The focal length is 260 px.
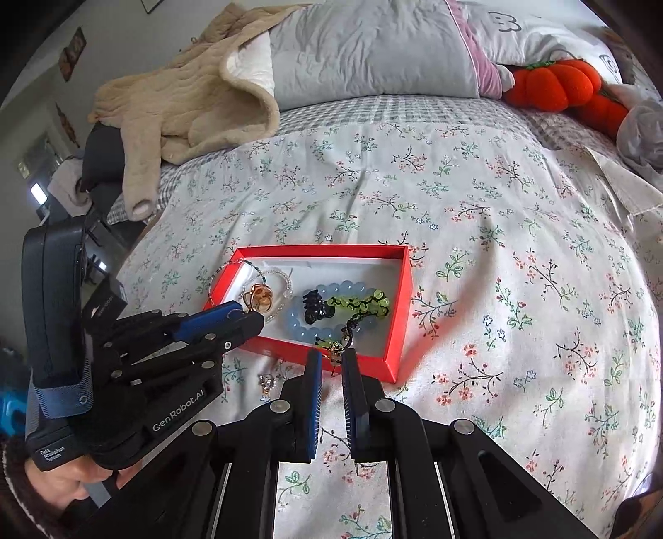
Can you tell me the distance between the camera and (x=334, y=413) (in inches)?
7.02

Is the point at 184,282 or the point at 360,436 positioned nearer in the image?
the point at 360,436

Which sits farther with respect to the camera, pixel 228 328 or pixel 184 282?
pixel 184 282

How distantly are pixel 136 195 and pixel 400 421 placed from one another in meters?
0.945

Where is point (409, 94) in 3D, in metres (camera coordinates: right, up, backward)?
(0.212, 0.548, -0.530)

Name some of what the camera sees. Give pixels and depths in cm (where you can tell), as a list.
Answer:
- black box (103, 304)
- small gold earring (267, 383): 22.3 cm

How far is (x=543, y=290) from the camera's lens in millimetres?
187

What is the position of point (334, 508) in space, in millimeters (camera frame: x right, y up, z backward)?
(1, -158, -137)

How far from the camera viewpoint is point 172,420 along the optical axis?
82 mm

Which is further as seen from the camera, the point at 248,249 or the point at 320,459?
the point at 248,249

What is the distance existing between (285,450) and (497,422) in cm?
16.6

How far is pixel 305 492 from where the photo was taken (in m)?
0.150

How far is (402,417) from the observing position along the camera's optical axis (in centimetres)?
7.2

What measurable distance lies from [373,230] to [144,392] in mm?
261

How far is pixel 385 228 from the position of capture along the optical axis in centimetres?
27.7

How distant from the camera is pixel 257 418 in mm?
73

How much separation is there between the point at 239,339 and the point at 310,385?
82 millimetres

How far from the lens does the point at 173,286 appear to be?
340 mm
